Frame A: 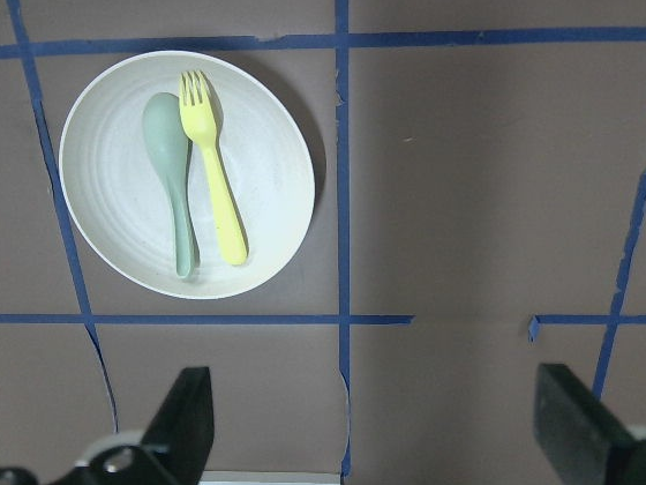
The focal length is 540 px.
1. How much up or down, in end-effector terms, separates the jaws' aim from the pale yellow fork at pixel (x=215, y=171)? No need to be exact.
up by 40 millimeters
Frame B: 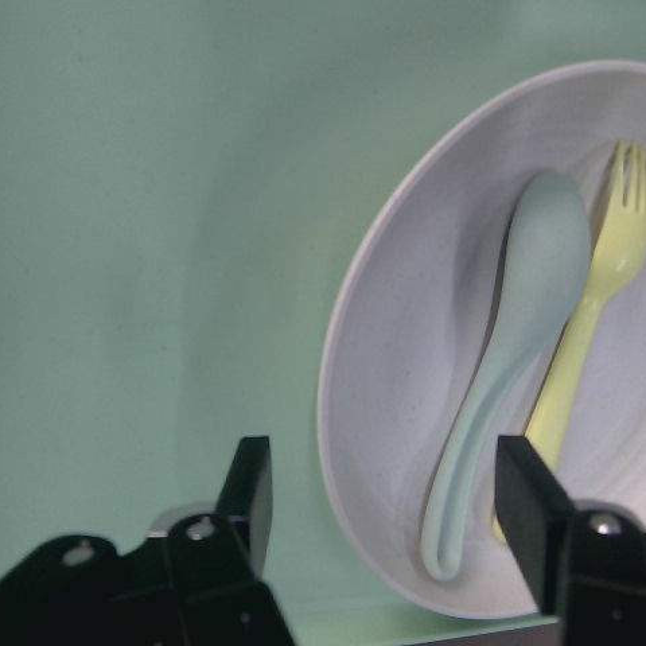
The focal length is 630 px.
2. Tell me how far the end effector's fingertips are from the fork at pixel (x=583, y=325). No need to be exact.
113 millimeters
